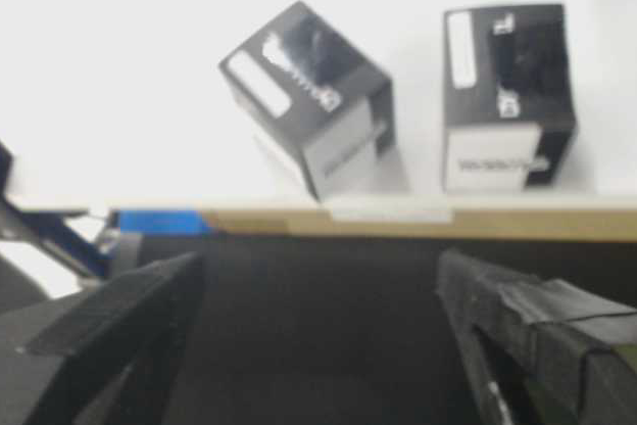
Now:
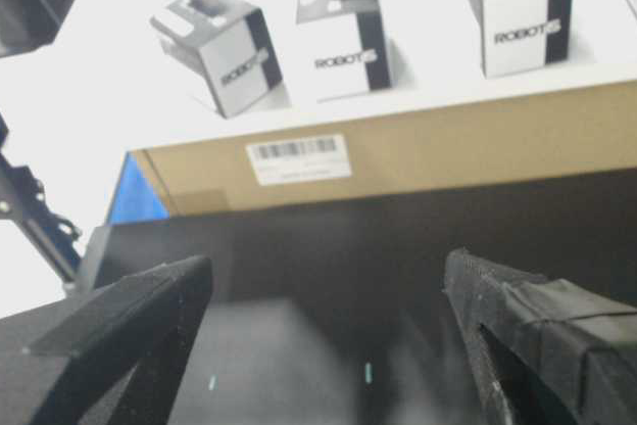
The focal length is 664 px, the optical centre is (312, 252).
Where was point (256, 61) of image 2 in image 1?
[370, 139]
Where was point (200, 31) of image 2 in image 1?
[301, 109]
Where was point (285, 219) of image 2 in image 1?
[359, 258]
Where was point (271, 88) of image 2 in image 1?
[379, 158]
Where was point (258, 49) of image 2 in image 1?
[375, 123]
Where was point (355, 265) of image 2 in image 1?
[447, 340]
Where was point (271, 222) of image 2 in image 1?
[341, 260]
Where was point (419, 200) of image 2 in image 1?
[525, 254]
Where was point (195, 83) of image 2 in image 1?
[283, 158]
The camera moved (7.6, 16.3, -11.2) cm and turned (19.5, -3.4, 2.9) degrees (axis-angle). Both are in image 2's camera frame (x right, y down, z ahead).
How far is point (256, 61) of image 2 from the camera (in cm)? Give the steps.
Match in image 1: (370, 139)
Lens distortion: small
Without the rotation = (370, 139) rotated by (-19.5, 3.4, -2.9) degrees = (410, 363)
Disparity in y = 363 - 61 = 302 px
Pixels from centre = 363 - 252 = 111 px
Depth = (focal length · move down - pixels from centre · move ahead) / disparity = (664 · 16.3 - 111 · (-11.2)) / 302 = (10823.2 - (-1243.2)) / 302 = 12066.4 / 302 = 40.0 cm
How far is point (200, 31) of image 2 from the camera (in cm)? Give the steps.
Match in image 1: (301, 109)
Lens distortion: small
Without the rotation = (301, 109) rotated by (-19.5, 3.4, -2.9) degrees = (339, 337)
Disparity in y = 337 - 31 = 306 px
Pixels from centre = 337 - 252 = 85 px
Depth = (focal length · move down - pixels from centre · move ahead) / disparity = (664 · 16.3 - 85 · (-11.2)) / 306 = (10823.2 - (-952)) / 306 = 11775.2 / 306 = 38.5 cm
